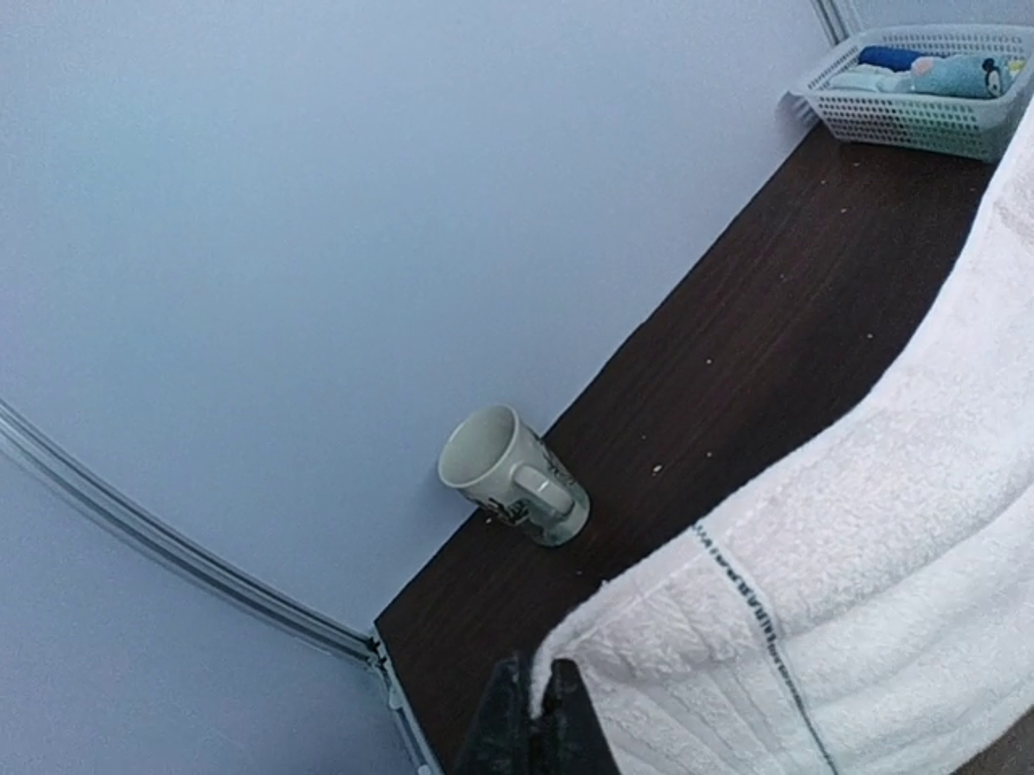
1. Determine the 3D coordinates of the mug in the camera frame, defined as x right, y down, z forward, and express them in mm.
(-25, 53, 452)
